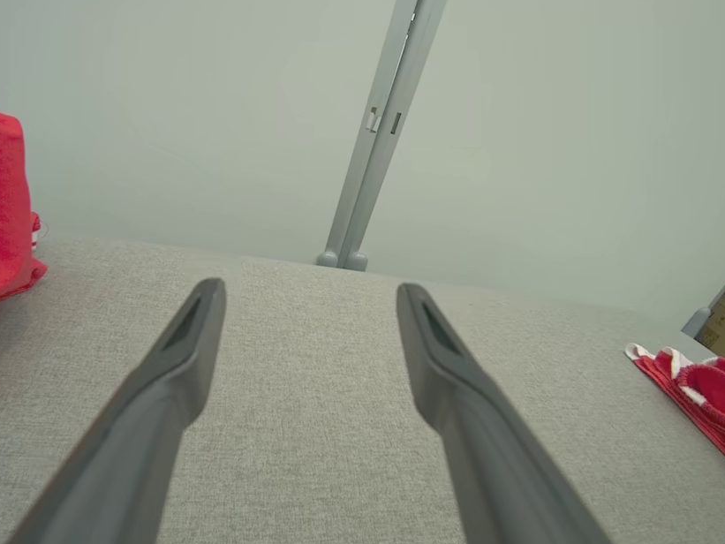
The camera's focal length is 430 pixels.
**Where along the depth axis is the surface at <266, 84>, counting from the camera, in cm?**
54.6 cm.

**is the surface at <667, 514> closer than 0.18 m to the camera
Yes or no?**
no

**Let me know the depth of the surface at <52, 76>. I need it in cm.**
42.7 cm from the camera.

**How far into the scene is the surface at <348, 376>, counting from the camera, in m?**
Roughly 0.294 m.

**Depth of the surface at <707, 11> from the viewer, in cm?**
It's roughly 70.4 cm from the lens.

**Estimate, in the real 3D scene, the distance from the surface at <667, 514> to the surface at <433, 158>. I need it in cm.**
I'd say 55.1 cm.

